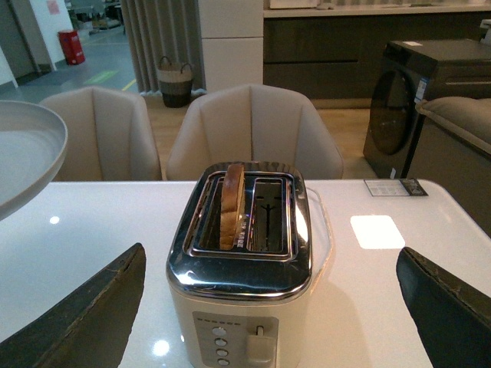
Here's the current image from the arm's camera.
Operator: Gripper-to-toaster at (242, 283) alignment offset, please.
Robot: 12 mm to the left and 149 mm down, then it's aligned.
Operator: In gripper-forward terms, how far away is the bread at (232, 202) from the tips?
Robot: The bread at (232, 202) is 214 mm ahead.
Operator: Tell me the sideways distance I'd have to cover to line up with the bread at (232, 202).
Robot: Estimate: 23 mm to the left.
